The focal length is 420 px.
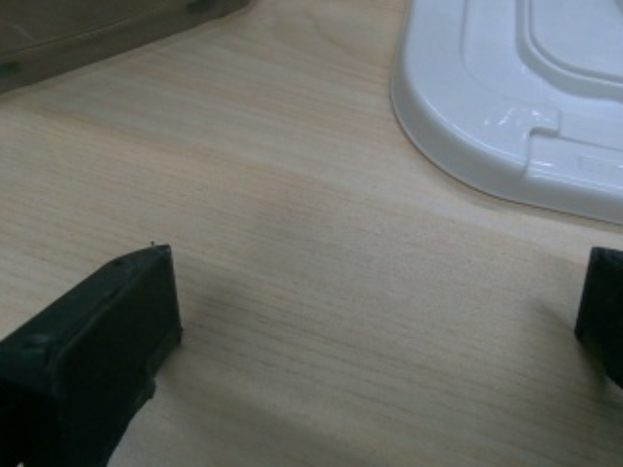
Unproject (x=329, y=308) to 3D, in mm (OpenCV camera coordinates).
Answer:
(5, 18, 100)

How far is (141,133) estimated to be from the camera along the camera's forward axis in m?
0.128

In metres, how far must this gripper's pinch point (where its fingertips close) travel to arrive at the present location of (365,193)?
0.017

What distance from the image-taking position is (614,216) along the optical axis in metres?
0.103

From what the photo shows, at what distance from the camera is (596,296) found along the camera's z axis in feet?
0.245

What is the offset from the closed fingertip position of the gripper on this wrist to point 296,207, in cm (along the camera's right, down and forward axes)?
(-2.0, -1.3, 0.1)

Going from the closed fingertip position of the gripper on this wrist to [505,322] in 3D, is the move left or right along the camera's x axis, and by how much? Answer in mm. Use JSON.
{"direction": "right", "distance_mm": 28}

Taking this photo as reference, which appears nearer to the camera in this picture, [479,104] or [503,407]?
[503,407]

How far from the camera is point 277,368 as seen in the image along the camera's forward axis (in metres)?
0.094

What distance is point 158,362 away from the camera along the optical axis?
78mm

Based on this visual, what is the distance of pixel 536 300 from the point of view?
0.318 ft

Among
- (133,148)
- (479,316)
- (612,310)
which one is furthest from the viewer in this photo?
(133,148)

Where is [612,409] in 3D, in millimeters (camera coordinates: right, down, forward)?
(64, 37, 85)

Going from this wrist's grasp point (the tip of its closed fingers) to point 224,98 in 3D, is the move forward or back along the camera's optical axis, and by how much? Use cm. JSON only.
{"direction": "forward", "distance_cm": 2.1}

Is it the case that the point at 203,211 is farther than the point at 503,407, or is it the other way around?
the point at 203,211

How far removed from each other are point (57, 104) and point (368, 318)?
0.379 ft

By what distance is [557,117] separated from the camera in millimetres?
107

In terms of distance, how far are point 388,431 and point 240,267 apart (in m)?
0.050

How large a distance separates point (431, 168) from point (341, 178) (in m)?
0.025

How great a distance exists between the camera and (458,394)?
0.291 feet

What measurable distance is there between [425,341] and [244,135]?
77 millimetres

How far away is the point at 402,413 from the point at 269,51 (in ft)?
0.382

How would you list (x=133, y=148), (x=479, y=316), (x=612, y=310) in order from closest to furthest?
(x=612, y=310)
(x=479, y=316)
(x=133, y=148)

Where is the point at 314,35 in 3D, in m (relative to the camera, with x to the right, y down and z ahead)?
(0.001, -0.067, 0.144)

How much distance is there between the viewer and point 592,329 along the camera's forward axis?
0.082 meters

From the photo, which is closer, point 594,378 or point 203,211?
point 594,378

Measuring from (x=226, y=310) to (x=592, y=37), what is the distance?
130 mm
